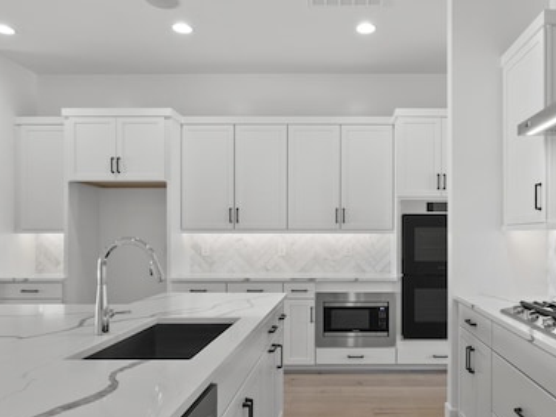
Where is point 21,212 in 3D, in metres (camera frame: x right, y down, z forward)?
(-2.49, 0.05, 5.45)

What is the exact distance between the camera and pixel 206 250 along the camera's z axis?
554cm

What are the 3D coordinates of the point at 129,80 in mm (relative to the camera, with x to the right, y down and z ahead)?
(-1533, -1332, 5805)

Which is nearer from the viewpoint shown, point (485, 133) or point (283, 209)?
point (485, 133)

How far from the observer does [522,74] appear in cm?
292

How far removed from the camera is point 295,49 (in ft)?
16.0

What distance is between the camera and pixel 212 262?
5.52 metres

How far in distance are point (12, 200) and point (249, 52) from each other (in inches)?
108

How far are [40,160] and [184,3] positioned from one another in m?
2.39

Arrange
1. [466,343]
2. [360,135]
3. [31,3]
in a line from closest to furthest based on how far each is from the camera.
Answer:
[466,343] < [31,3] < [360,135]

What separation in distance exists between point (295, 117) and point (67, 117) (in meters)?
2.17

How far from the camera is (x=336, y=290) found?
4.80 metres

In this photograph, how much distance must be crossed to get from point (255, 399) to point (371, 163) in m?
3.25

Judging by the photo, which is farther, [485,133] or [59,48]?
[59,48]

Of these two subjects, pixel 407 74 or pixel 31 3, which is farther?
pixel 407 74

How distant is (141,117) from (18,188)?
1.44 m

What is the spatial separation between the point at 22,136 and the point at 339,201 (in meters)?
3.18

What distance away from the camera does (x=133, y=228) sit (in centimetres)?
573

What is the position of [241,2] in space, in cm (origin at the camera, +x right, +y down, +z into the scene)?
(-25, -151, 399)

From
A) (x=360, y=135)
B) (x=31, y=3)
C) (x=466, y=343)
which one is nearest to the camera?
(x=466, y=343)

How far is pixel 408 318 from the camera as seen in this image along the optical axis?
4.68 metres

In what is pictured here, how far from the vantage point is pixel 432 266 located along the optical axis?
4647 mm

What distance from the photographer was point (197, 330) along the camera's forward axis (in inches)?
88.0
